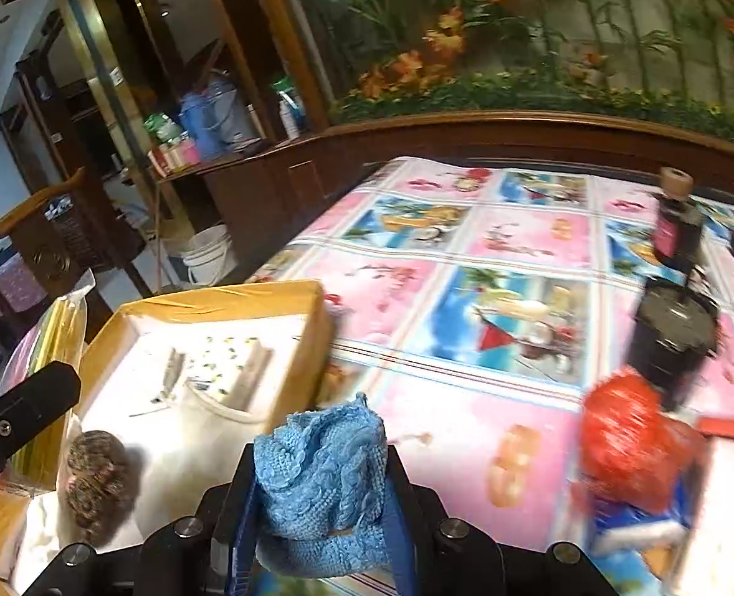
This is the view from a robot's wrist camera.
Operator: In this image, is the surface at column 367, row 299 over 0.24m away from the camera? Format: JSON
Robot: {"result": true}
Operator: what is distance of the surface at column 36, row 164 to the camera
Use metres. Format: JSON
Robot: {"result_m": 2.921}
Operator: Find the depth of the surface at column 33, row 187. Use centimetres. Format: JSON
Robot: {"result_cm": 303.0}
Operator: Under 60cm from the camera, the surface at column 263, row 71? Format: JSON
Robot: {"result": false}
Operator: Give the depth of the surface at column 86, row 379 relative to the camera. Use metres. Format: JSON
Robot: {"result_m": 0.288}
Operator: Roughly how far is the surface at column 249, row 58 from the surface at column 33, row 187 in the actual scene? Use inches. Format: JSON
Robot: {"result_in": 146.4}
